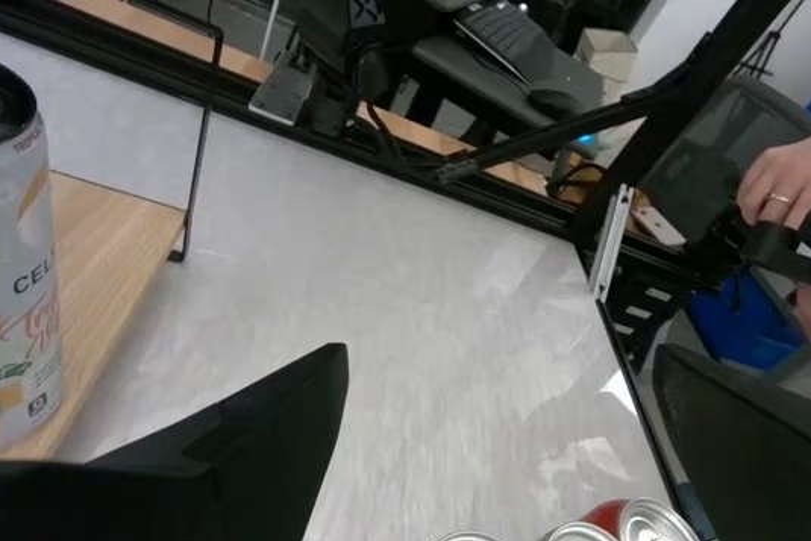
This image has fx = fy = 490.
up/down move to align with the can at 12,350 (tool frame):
Down by 30mm.
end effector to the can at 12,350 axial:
59mm.
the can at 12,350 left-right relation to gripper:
Left.
